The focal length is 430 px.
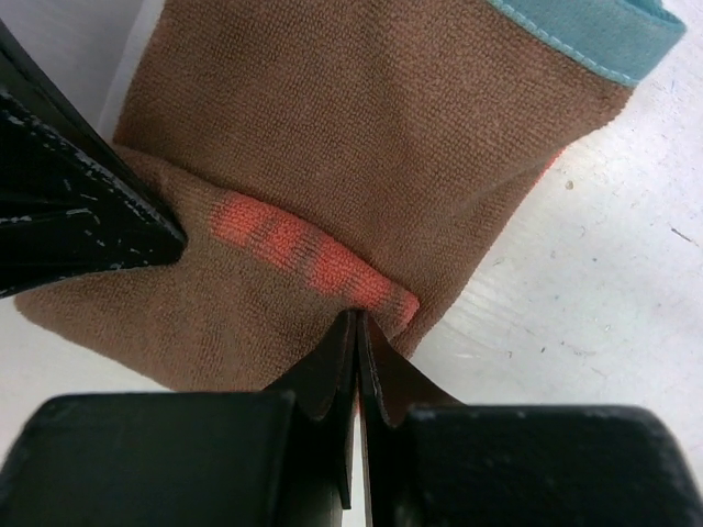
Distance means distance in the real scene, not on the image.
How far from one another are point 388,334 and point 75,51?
145 millimetres

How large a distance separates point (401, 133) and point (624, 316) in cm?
12.0

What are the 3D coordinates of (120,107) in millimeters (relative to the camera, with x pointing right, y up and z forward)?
(-85, 58, 151)

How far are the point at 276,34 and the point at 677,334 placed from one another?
190mm

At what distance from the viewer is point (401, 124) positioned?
0.131m

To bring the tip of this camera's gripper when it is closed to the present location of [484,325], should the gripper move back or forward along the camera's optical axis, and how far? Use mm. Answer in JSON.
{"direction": "forward", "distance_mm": 28}

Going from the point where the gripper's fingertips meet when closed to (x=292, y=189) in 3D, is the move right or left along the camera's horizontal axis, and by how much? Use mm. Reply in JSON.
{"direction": "left", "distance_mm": 21}

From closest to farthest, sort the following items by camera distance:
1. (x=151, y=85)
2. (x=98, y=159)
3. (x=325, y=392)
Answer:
1. (x=325, y=392)
2. (x=98, y=159)
3. (x=151, y=85)

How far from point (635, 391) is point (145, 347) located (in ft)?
0.668

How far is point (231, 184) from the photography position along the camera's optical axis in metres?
0.146

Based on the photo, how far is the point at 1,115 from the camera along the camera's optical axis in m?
0.081

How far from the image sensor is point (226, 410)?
0.033m

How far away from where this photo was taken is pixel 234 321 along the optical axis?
6.08 inches

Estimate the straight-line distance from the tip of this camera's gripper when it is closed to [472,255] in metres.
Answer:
0.047

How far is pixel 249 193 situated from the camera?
0.147 metres

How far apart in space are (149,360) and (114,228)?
6.2 cm

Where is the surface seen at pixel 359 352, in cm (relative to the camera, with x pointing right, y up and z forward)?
(0.0, -2.0, 10.7)

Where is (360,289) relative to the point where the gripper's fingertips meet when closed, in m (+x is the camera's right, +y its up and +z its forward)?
(0.002, 0.011, -0.001)

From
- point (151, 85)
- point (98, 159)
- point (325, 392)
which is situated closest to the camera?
point (325, 392)

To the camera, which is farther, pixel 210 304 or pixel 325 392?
pixel 210 304

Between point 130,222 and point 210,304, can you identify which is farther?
point 210,304

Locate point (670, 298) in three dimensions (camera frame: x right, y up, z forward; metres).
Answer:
(0.124, -0.011, 0.170)

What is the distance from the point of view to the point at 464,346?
0.182 meters

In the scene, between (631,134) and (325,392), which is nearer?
(325,392)

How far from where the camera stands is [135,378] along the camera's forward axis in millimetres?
194

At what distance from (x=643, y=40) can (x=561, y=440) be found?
0.123m

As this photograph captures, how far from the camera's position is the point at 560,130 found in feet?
0.407
